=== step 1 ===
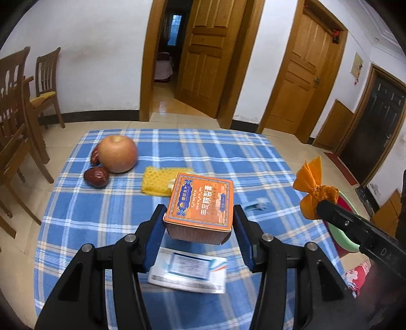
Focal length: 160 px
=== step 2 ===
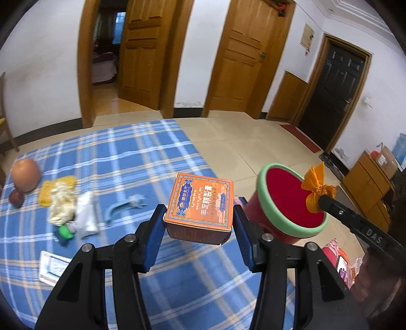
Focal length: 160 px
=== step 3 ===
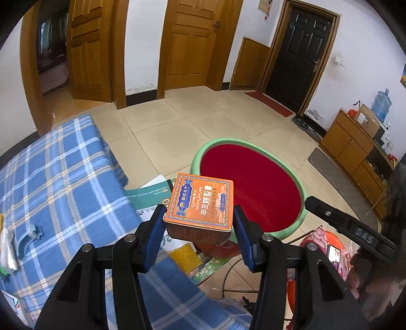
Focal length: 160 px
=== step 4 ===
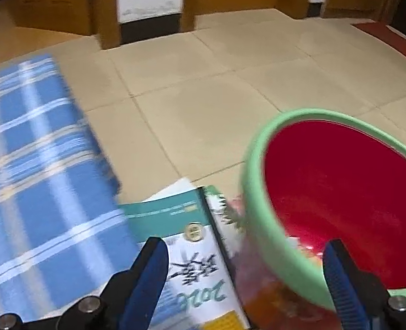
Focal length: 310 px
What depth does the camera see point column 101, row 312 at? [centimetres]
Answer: 7 cm.
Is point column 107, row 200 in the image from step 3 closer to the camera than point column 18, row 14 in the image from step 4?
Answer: Yes.
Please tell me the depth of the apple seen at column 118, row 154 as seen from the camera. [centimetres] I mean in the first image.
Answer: 23 cm.
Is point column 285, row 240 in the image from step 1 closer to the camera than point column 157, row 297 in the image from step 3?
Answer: No.
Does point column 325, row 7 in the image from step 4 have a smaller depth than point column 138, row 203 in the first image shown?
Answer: No.
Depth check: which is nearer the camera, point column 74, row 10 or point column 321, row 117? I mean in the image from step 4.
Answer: Point column 321, row 117.
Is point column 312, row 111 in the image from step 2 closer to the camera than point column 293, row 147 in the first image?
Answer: No.
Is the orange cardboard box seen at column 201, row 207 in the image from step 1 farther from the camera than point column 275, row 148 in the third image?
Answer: No.
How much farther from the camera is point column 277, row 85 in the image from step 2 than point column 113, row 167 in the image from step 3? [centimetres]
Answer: 144 cm.
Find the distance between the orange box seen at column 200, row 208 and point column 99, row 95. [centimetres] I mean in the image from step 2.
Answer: 272 cm.
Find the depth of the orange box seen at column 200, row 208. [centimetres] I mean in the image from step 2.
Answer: 11 cm.
